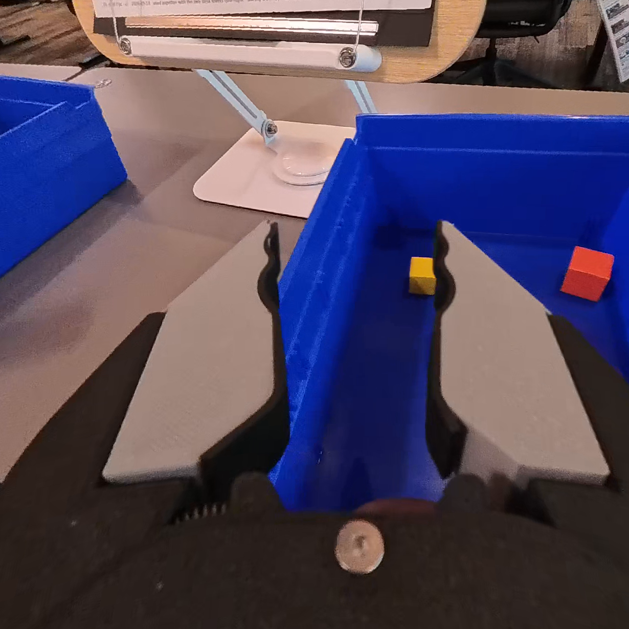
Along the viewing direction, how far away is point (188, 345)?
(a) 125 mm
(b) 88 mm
b
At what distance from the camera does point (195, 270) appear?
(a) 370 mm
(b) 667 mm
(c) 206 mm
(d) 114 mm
a
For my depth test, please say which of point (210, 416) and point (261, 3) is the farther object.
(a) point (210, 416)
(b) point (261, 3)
b
